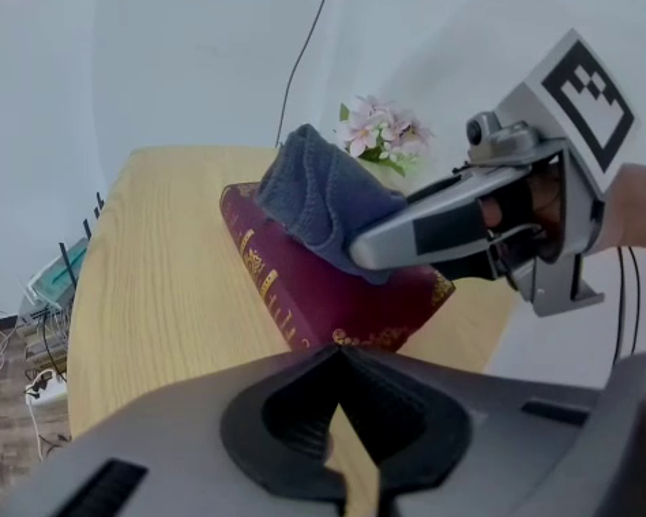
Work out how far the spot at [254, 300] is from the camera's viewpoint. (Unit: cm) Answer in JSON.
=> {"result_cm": 17.3}
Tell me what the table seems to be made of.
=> The table seems to be made of light-coloured wood or a wood-look laminate.
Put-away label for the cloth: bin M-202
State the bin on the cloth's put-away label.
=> The cloth's put-away label says bin M-202.
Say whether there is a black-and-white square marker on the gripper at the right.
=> Yes, there is a black-and-white square marker on the gripper at the right.
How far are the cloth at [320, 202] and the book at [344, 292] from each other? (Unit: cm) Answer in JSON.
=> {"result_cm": 6.9}
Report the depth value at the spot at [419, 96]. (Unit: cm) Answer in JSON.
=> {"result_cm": 39.2}
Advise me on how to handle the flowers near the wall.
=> Hold them gently by the stems or base so the petals aren't crushed or bent.
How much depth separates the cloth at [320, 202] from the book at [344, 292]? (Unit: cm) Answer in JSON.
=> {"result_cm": 4.0}
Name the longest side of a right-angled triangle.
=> The hypotenuse
